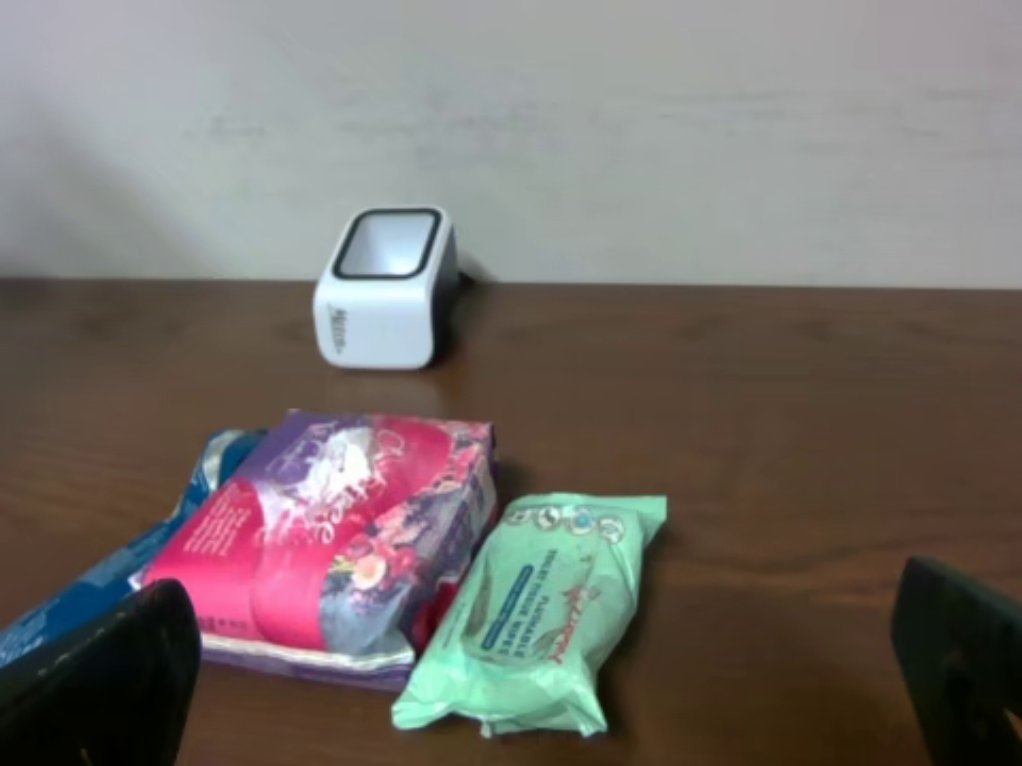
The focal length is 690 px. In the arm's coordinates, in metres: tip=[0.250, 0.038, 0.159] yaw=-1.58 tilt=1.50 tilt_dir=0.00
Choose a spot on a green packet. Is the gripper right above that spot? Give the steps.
Green packet: at (539, 615)
Where the gripper would land: below the picture
Gap right in the picture ≈ -0.006 m
Gap up in the picture ≈ 0.124 m
Picture right, in the arm's axes = (cos(yaw), sin(yaw)) = (cos(-1.58), sin(-1.58)) = (-0.009, -1.000)
Picture up, in the arm's axes = (-sin(yaw), cos(yaw)) = (1.000, -0.009)
Move = gap right · picture right + gap up · picture up = -0.006 · (-0.009, -1.000) + 0.124 · (1.000, -0.009) = (0.124, 0.005) m
Target = tip + move = (0.250, 0.038) + (0.124, 0.005) = (0.374, 0.043) m
Distance to move = √(0.124² + 0.005²) = 0.124 m
Lined up (within 0.02 m)? 0.124 ≥ 0.02, so no
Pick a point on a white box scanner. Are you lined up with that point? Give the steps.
White box scanner: at (392, 277)
Where the gripper would land: below the picture
Gap right in the picture ≈ -0.106 m
Gap up in the picture ≈ 0.387 m
Picture right, in the arm's axes = (cos(yaw), sin(yaw)) = (cos(-1.58), sin(-1.58)) = (-0.009, -1.000)
Picture up, in the arm's axes = (-sin(yaw), cos(yaw)) = (1.000, -0.009)
Move = gap right · picture right + gap up · picture up = -0.106 · (-0.009, -1.000) + 0.387 · (1.000, -0.009) = (0.388, 0.103) m
Target = tip + move = (0.250, 0.038) + (0.388, 0.103) = (0.638, 0.141) m
Distance to move = √(0.388² + 0.103²) = 0.401 m
Lined up (within 0.02 m)? 0.401 ≥ 0.02, so no
